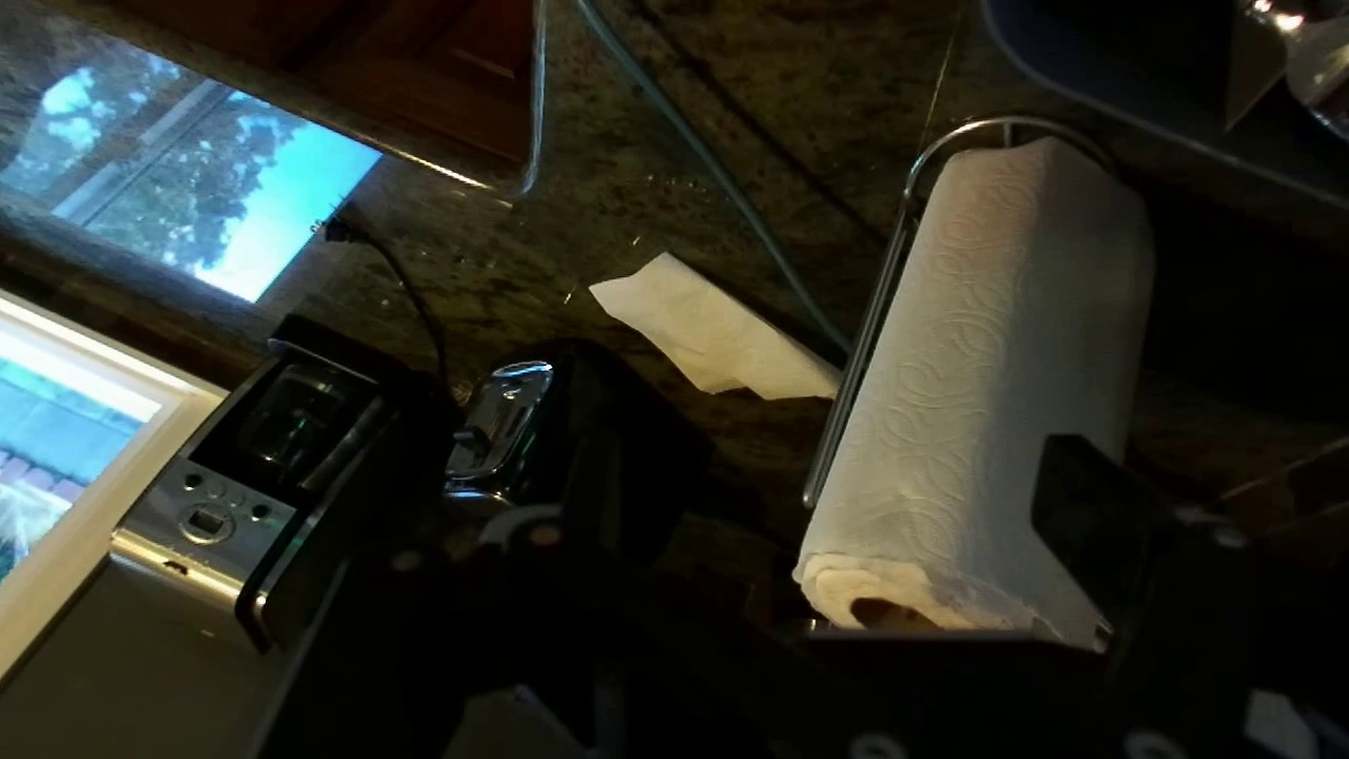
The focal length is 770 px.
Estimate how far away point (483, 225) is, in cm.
72.0
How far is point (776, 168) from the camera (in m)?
0.54
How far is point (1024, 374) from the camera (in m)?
0.35
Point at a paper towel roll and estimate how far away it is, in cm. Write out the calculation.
Position in the image: (1004, 362)
Opposite edges: (867, 369), (1129, 411)
Apparent size = √((1129 − 867)² + (411 − 369)²) = 265 px
True size ≈ 12.7 cm
Depth = focal length × true size ÷ apparent size = 770 × 12.7 ÷ 265 = 36.9 cm
